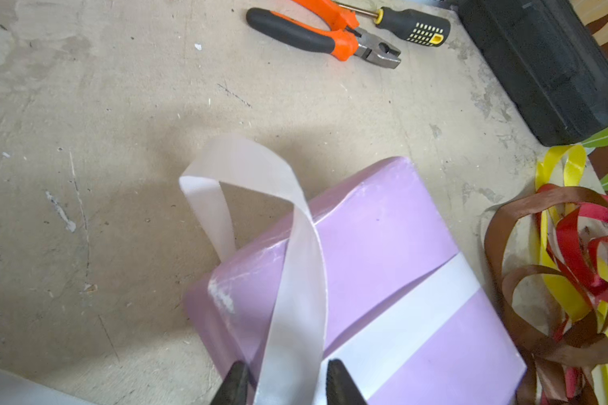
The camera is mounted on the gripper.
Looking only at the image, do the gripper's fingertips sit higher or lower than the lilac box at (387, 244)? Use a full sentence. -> In the image, the gripper's fingertips appear lower than the lilac box at (387, 244).
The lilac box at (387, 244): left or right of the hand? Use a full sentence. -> To line up with the lilac box at (387, 244), the gripper must shift right.
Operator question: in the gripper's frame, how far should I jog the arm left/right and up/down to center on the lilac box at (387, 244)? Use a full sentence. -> Aligning the claw with the lilac box at (387, 244) in gripper coordinates takes 47 millimeters to the right and 20 millimeters up.
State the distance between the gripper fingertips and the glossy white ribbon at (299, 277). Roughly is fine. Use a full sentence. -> The glossy white ribbon at (299, 277) lies roughly 33 millimeters from the fingertips.
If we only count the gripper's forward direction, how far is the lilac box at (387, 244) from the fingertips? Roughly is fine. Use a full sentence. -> For the fingertips to be even with the lilac box at (387, 244), the arm must advance 51 millimeters.
